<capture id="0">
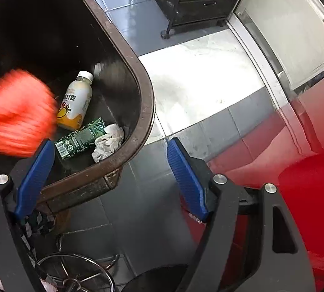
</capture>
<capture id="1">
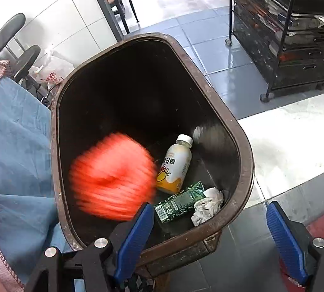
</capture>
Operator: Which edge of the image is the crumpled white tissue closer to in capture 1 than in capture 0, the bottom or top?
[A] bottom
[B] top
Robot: A
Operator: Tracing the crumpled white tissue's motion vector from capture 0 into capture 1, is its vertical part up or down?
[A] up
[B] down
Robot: B
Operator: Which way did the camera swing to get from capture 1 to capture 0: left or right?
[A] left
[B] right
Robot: B
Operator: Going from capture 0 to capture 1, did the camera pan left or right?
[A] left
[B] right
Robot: A
